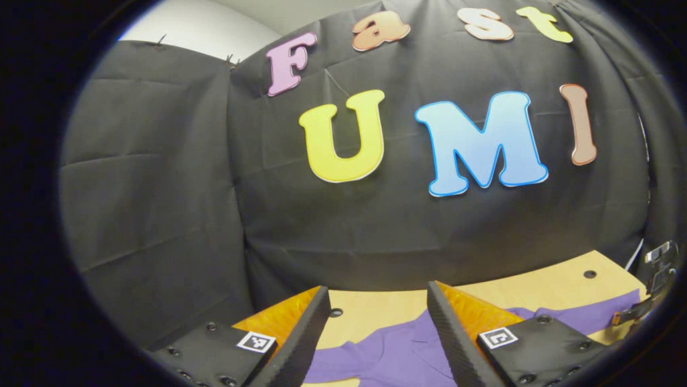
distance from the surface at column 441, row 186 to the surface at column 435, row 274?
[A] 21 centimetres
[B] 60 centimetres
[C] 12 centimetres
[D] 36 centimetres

D

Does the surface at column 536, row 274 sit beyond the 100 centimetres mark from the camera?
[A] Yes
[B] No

B

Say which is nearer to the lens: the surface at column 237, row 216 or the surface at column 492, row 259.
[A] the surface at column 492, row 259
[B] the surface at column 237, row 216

A

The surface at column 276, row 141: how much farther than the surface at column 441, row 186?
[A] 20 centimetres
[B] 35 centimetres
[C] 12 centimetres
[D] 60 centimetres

B

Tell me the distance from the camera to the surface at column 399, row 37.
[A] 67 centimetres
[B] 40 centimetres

A

